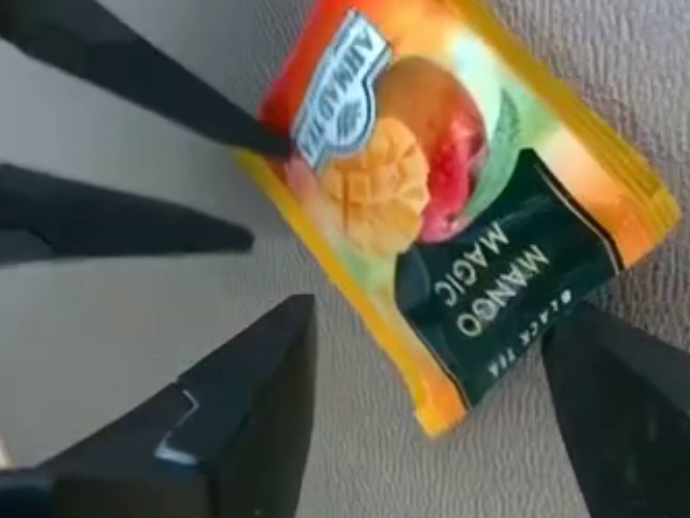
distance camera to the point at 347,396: 0.145 meters
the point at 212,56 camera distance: 0.152 meters
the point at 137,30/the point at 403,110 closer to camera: the point at 403,110
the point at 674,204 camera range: 0.098 meters
